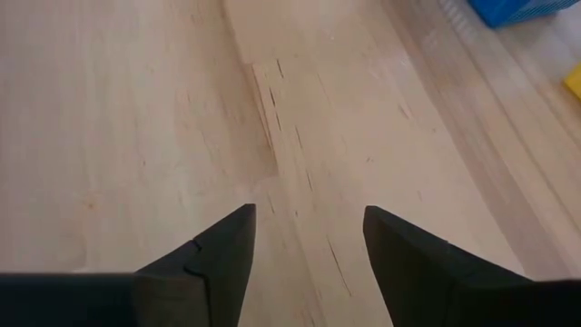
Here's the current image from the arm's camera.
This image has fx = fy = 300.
The surface at x=496, y=14 lies at roughly 8.6 inches from the camera.
Seen from the camera, of the surface at x=178, y=307 and the surface at x=275, y=34 the further one is the surface at x=275, y=34.
Relative to the camera, the surface at x=408, y=234 sits at a depth of 3.1 inches.
From the surface at x=496, y=14 to the surface at x=178, y=307 it is 11.0 inches.
The direct distance between the surface at x=463, y=232 and the surface at x=275, y=34 works out to 6.4 inches.
The real-world distance between the surface at x=349, y=197 and the surface at x=408, y=234 is approximately 3.1 inches.
Measured from the camera, the surface at x=349, y=197 is 6.2 inches away.
